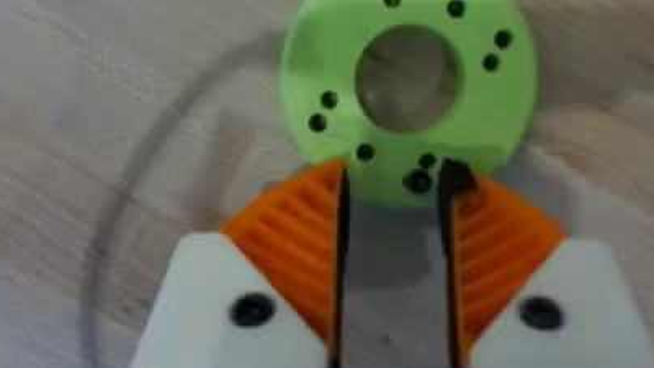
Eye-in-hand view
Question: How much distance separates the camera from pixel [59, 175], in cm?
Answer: 22.9 cm

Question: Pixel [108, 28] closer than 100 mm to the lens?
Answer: no

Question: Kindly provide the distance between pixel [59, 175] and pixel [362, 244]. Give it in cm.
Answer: 11.4 cm

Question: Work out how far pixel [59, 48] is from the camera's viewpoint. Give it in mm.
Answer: 221 mm

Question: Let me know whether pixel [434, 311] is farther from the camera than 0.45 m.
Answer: no

